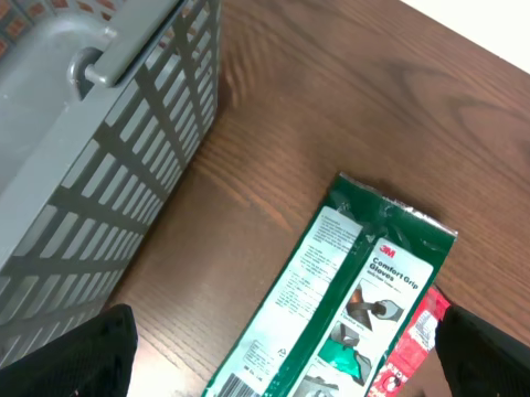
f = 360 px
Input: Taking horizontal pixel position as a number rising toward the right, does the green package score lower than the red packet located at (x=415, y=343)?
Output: yes
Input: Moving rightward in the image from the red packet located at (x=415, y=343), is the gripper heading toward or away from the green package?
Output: away from
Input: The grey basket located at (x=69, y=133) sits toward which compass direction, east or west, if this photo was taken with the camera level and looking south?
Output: east
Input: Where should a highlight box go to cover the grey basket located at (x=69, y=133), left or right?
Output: left
